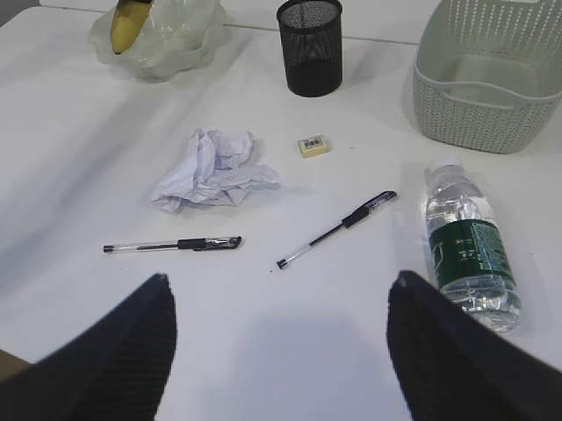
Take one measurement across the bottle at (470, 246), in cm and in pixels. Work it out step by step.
Physical span ≈ 5.8 cm
Edges: (433, 258), (500, 237)
Apparent span = sqrt((500 - 433)^2 + (258 - 237)^2) = 70 px
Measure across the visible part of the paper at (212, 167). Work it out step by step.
Physical span ≈ 9.0 cm
Edges: (209, 131), (216, 205)
Apparent span = sqrt((216 - 209)^2 + (205 - 131)^2) = 74 px
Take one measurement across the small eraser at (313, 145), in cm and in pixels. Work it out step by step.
Physical span ≈ 3.2 cm
Edges: (300, 150), (326, 142)
Apparent span = sqrt((326 - 300)^2 + (150 - 142)^2) = 27 px
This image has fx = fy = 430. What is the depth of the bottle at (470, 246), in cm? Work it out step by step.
Depth = focal length * physical span / apparent span = 430 * 5.8 / 70 = 35.6 cm
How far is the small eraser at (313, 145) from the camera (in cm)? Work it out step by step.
Depth = focal length * physical span / apparent span = 430 * 3.2 / 27 = 51.0 cm
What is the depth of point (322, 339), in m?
0.384
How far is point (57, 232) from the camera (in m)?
0.504
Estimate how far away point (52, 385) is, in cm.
6.8
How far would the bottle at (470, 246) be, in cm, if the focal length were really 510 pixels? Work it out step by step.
Depth = focal length * physical span / apparent span = 510 * 5.8 / 70 = 42.3 cm
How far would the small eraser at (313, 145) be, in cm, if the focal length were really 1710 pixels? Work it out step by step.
Depth = focal length * physical span / apparent span = 1710 * 3.2 / 27 = 202.7 cm
